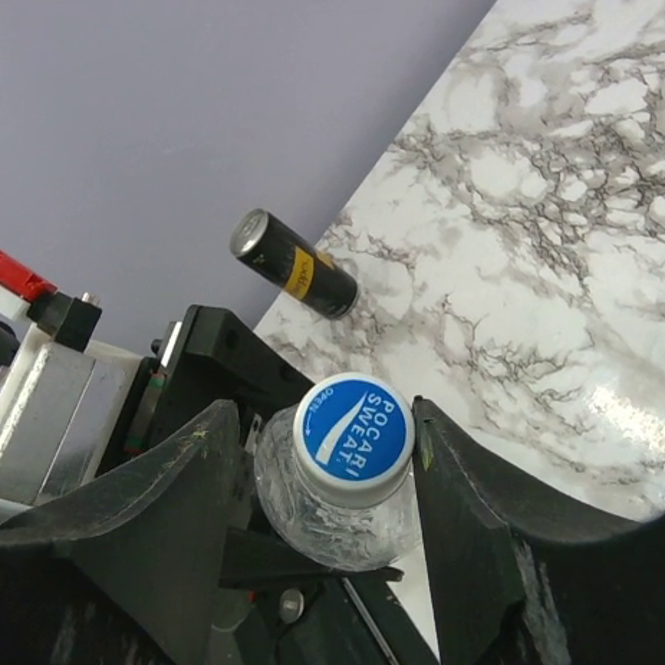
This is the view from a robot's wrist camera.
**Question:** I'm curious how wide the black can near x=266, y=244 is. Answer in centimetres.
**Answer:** about 5.1 centimetres

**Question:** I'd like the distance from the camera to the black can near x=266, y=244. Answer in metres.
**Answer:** about 0.541 metres

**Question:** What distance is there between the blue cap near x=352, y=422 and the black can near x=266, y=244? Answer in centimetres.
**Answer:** about 42.9 centimetres

